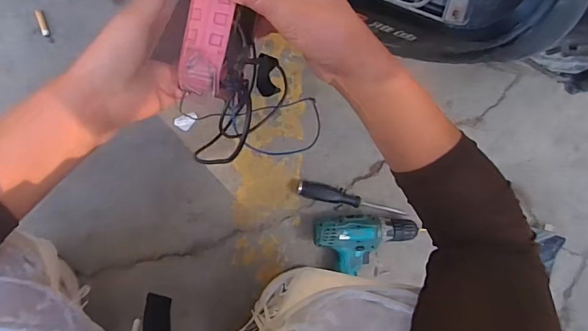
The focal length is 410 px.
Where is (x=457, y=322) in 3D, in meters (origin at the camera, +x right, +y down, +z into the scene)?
(0.122, 0.118, 0.313)

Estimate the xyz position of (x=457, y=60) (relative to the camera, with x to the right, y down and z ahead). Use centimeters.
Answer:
(19.2, -12.4, 48.6)

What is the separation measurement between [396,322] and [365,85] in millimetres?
209

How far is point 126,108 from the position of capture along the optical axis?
0.33 m

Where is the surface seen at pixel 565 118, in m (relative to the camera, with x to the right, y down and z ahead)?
(0.532, -0.093, 0.814)

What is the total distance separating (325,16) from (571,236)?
0.81m

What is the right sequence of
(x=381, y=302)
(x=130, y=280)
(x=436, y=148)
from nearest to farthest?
(x=436, y=148) < (x=381, y=302) < (x=130, y=280)

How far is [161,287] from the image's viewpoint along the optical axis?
2.311 ft

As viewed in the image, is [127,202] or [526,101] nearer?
[127,202]

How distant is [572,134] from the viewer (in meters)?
0.82

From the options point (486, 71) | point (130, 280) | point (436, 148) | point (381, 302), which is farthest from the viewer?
point (486, 71)

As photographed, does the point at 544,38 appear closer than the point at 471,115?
Yes

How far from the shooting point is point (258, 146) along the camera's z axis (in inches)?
28.56

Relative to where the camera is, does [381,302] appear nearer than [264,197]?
Yes

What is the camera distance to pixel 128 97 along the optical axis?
0.33m

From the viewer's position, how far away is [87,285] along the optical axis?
2.190 ft

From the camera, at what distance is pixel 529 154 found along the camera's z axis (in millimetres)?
849

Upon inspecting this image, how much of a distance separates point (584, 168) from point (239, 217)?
68.7cm

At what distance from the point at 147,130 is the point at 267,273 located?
0.33 metres

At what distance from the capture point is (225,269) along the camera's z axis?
0.73 m

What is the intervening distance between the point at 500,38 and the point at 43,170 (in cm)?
43.3

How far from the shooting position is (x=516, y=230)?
367 mm

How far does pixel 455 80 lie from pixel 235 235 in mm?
489
